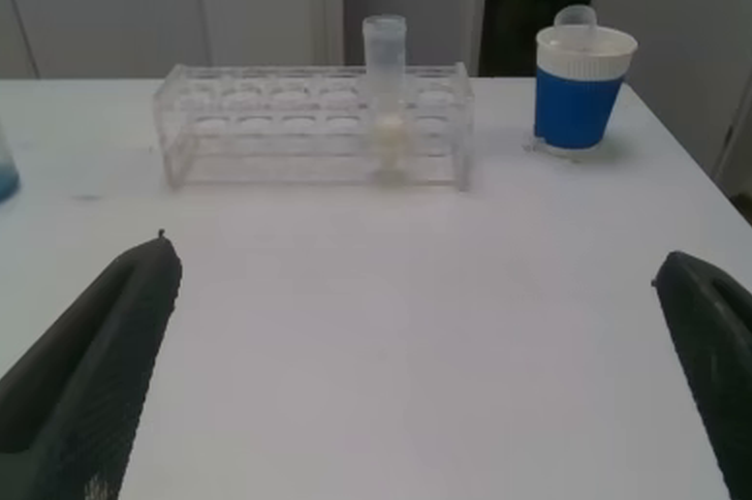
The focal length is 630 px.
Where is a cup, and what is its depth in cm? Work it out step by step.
Pixel: (588, 51)
Endpoints: (548, 143), (596, 17)
Size in the image = √((596 − 548)² + (143 − 17)²) = 135 px
Real size ≈ 10.5 cm
Depth = focal length × real size / size in the image = 630 × 10.5 / 135 = 49.0 cm
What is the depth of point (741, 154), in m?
1.62
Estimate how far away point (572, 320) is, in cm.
37.4
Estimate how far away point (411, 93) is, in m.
0.50
